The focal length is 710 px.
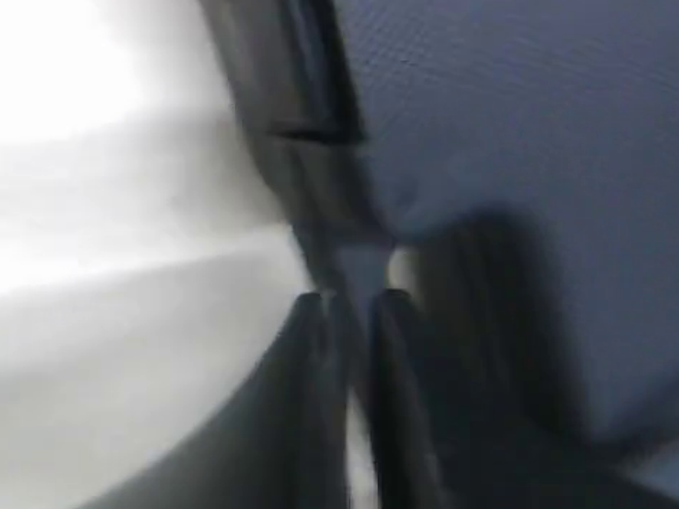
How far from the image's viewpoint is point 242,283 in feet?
0.659

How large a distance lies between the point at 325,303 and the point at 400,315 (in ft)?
0.041

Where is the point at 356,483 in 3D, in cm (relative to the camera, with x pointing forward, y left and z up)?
(22.6, -0.5, -7.0)

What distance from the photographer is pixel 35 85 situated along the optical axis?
172 mm

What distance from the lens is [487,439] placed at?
73 millimetres

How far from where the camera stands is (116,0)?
0.580 ft

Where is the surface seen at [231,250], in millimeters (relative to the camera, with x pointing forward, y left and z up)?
(198, 30, 1)

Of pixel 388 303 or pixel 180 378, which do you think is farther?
pixel 180 378

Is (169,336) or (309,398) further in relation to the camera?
(169,336)

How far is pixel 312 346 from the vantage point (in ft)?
0.314

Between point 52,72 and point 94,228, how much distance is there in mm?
40

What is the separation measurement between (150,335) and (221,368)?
2.2 cm

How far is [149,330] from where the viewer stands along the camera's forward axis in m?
0.192

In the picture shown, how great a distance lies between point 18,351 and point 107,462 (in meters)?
0.037

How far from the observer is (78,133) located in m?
0.178

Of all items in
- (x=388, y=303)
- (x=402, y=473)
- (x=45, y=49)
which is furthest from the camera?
(x=45, y=49)

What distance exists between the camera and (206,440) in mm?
76
